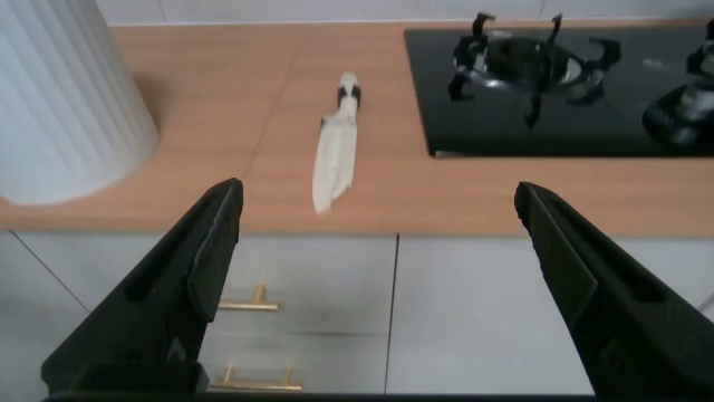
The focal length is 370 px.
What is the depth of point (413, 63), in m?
0.530
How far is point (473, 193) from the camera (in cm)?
35.2
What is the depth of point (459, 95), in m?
0.466
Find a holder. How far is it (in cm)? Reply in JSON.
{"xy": [61, 101], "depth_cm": 31.9}
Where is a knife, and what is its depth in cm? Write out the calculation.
Location: (337, 145)
Endpoints: (318, 141), (356, 146)
Apparent size = sqrt((356 - 318)**2 + (146 - 141)**2) = 38 px
Real size ~ 4.0 cm
Depth = focal length * real size / apparent size = 370 * 4.0 / 38 = 38.9 cm
